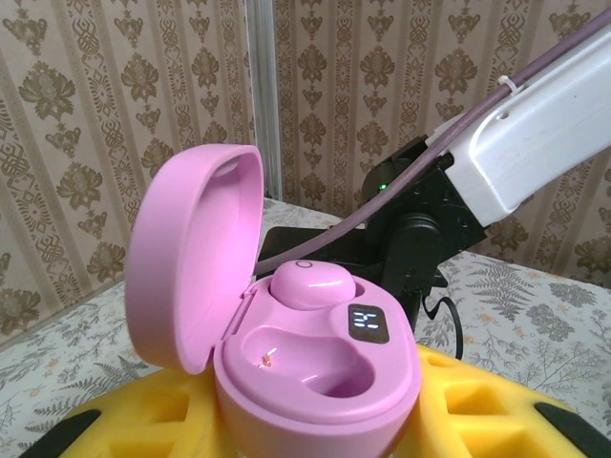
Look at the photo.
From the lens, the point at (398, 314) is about 3.3 in away.
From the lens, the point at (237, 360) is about 2.7 in away.
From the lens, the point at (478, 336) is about 19.4 in away.
